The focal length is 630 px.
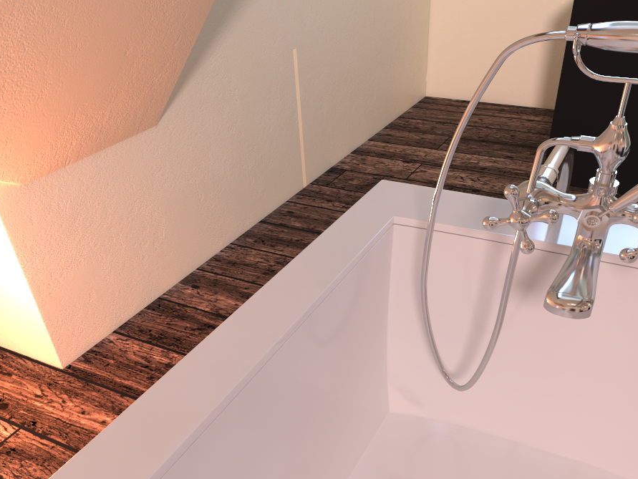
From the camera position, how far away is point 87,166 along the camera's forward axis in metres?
1.76

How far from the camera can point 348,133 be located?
3.19 m

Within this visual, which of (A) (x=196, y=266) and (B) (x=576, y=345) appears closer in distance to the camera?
(B) (x=576, y=345)

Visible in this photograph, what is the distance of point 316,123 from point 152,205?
107 cm

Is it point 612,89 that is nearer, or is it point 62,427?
point 62,427

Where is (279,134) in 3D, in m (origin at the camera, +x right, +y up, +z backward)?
(-0.16, 0.42, -2.61)

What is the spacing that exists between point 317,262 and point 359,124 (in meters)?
2.38

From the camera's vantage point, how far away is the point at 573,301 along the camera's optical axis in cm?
72

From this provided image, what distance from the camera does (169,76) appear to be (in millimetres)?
1777

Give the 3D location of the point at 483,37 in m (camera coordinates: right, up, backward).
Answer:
(0.96, 1.18, -3.75)

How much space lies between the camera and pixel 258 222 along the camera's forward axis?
2608 mm

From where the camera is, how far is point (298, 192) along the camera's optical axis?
112 inches

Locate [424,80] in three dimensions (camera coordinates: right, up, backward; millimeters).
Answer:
(665, 995, -4016)

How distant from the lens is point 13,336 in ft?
6.14

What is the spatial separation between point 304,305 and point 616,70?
2.11 m

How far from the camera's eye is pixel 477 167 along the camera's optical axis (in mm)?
3025

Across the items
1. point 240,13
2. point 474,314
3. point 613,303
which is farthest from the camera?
point 240,13

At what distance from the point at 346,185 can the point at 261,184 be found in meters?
0.49

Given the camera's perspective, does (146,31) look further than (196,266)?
No

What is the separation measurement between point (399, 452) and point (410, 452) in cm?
2

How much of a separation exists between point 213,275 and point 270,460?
4.68ft

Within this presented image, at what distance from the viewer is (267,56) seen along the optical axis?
2.42m

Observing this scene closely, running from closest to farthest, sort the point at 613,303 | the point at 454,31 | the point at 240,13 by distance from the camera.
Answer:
the point at 613,303 → the point at 240,13 → the point at 454,31
